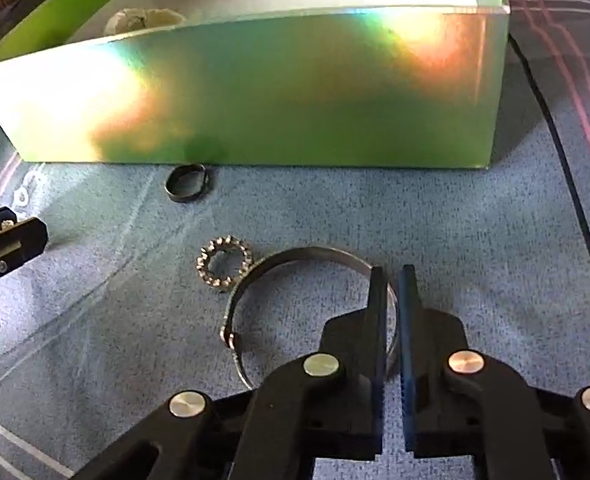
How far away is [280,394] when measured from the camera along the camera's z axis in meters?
0.076

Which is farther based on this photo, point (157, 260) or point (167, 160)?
point (167, 160)

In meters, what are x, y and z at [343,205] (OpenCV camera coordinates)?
(0.019, -0.014, 0.171)

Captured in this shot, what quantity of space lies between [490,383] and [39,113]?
0.233m

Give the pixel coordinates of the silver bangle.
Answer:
[293, 268]

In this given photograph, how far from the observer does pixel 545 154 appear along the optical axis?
0.526 ft

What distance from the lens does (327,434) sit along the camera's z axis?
71 mm

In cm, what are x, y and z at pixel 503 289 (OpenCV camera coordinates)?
(7.0, 1.9, 13.4)

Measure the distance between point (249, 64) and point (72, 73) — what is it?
90mm

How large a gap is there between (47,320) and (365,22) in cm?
17.9

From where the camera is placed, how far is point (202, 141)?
0.185 meters

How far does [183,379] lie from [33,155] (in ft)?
0.593

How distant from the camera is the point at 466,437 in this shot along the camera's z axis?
0.216 ft

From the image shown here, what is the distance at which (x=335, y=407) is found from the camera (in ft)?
0.250

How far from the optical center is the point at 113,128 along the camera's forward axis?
0.631 ft

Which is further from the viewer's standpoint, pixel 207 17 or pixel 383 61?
pixel 207 17

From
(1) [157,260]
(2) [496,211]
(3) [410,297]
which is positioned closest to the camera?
(3) [410,297]

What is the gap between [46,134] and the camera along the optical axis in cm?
21.0
